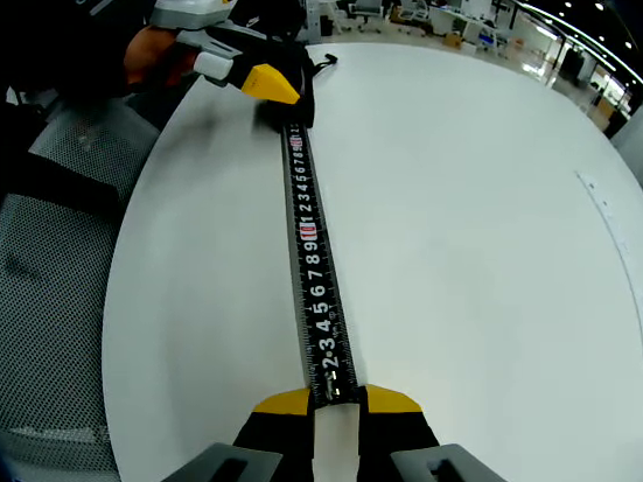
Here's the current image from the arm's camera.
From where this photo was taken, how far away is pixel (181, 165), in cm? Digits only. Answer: 22.0
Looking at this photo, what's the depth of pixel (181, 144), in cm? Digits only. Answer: 24.1
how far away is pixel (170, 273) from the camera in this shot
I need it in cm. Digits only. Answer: 15.9
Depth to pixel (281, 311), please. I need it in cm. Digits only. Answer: 14.0
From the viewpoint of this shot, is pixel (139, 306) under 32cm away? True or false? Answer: True.
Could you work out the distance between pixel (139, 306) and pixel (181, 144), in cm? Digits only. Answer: 18.8
